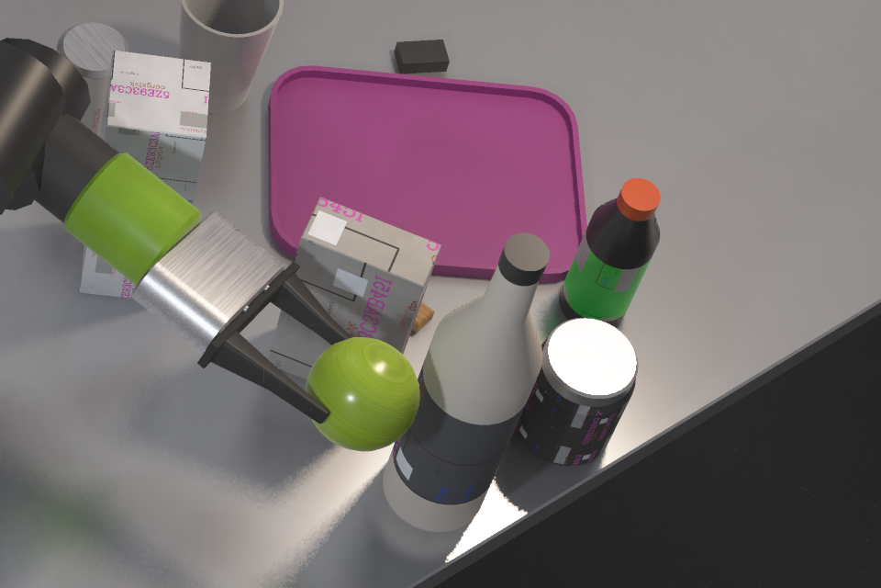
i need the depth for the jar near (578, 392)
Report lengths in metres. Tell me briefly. The range from the camera to the jar near (578, 392) is 1.86 m.
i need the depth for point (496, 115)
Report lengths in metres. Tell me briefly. The range from the camera to point (496, 115) is 2.11 m.
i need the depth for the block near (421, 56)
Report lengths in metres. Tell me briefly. The range from the camera to the block near (421, 56) is 2.12 m.
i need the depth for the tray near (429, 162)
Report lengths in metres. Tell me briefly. The range from the camera to the tray near (429, 162) is 2.07 m.
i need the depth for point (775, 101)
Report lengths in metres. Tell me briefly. The range from the camera to point (775, 101) is 2.19 m.
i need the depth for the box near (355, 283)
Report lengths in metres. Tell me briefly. The range from the camera to the box near (355, 283) is 1.82 m.
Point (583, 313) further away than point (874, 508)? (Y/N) N
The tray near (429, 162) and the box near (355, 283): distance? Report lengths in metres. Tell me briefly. Going straight from the tray near (429, 162) to the box near (355, 283) covers 0.27 m.
